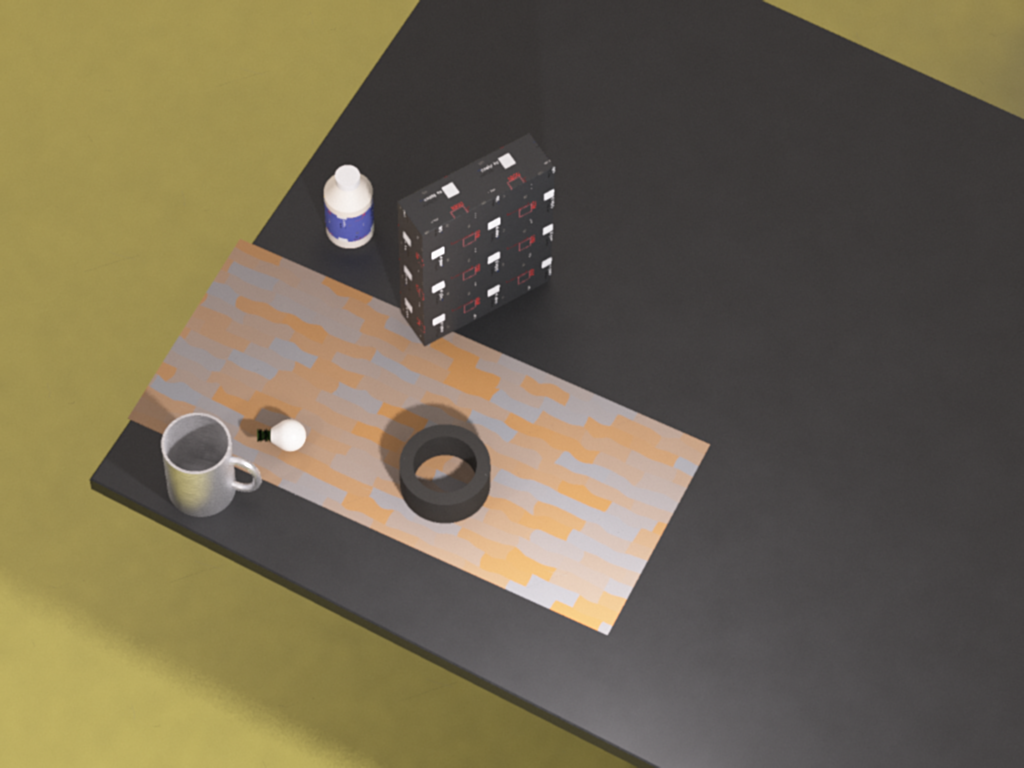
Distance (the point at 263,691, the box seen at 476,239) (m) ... 1.00
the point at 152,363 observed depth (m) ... 5.61
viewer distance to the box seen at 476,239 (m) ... 4.60
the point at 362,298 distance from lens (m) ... 4.78
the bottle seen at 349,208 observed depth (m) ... 4.74
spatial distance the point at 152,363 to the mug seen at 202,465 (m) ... 0.96
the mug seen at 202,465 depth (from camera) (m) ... 4.66
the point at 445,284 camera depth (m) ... 4.65
